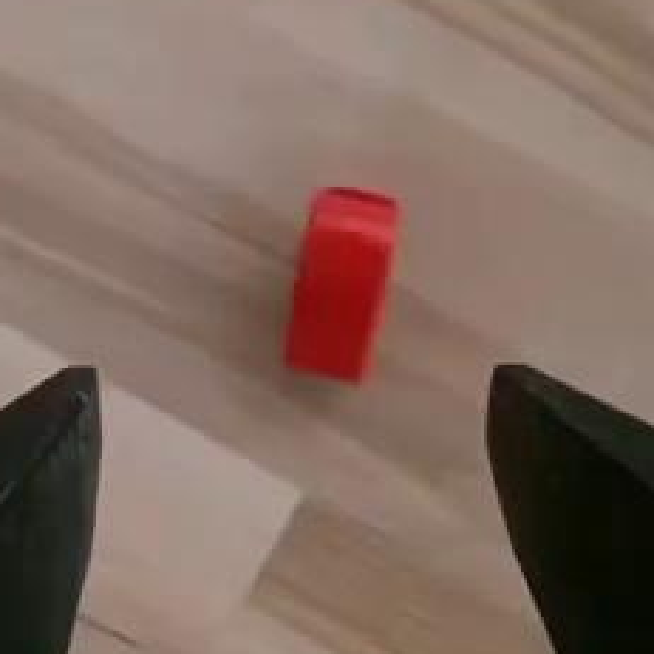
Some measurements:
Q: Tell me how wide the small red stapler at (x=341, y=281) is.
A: 1.8 cm.
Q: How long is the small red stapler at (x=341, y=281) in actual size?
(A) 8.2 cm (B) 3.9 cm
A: B
